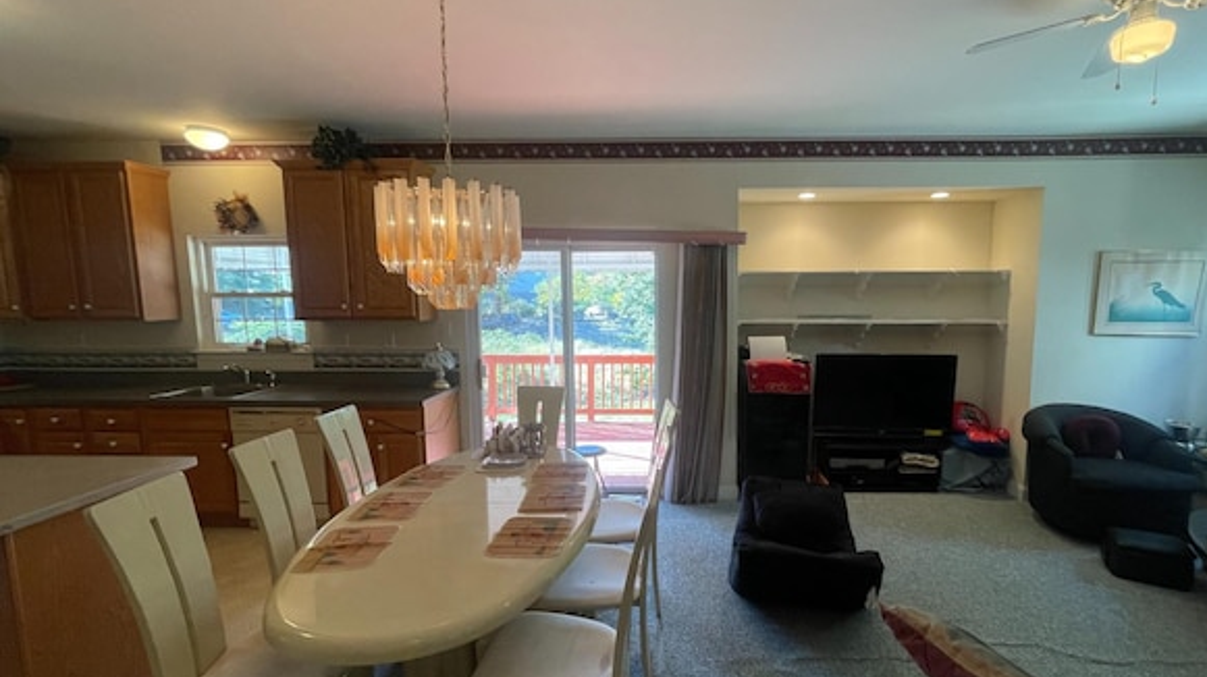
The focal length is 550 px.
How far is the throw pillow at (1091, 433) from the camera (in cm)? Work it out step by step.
Edges: (1061, 436), (1120, 436)
True size ≈ 38.7 cm
Size in pixels = 1120 - 1061 = 59 px
Distance = focal length × true size / size in pixels = 550 × 38.7 / 59 = 360.8 cm
